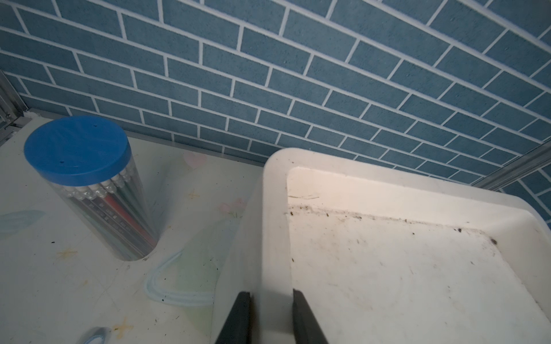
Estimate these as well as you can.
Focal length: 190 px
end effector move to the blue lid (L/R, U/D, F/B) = 16.2 centimeters to the left, 3.9 centimeters up, 9.6 centimeters forward
